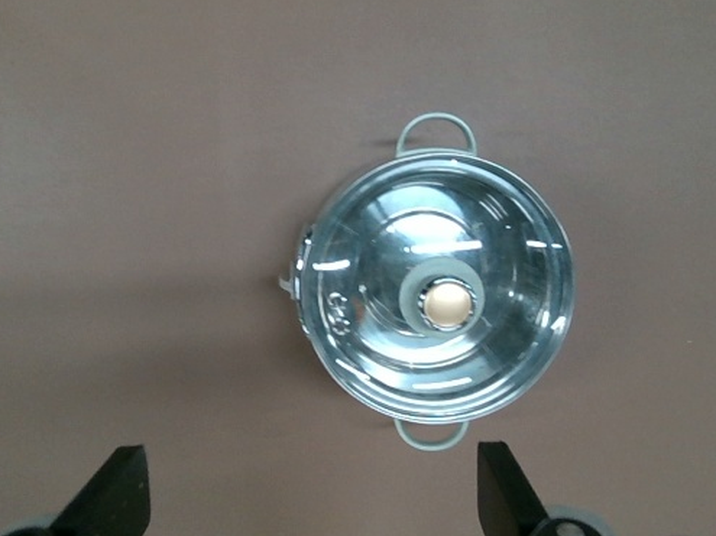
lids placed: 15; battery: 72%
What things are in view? A lidded pot, a brown surface and two dark gripper fingers
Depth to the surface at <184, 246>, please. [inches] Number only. 24.3
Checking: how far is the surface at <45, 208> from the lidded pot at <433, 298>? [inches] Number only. 17.5
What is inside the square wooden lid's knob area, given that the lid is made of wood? The lid is round and clear, not square or wooden
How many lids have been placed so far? 15 lids
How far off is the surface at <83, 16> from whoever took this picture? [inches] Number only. 22.7
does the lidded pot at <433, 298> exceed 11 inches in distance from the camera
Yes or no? Yes
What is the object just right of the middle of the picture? A pot with a glass lid
